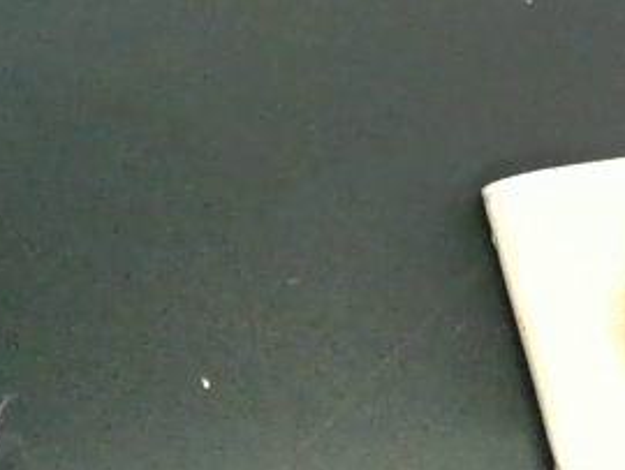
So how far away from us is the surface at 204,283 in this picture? around 24.0 cm
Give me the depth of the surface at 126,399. around 22.5 cm
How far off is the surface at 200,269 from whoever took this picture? around 24.0 cm
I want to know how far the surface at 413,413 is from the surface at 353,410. around 1.8 cm
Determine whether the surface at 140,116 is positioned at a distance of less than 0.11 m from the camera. no
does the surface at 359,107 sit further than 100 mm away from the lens yes
